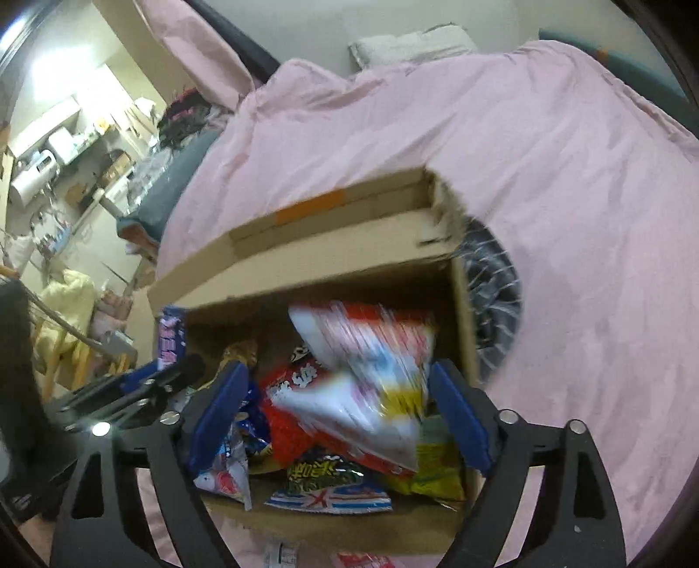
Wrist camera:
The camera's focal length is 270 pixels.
Where in the image can you see the dark striped cloth? (493, 288)
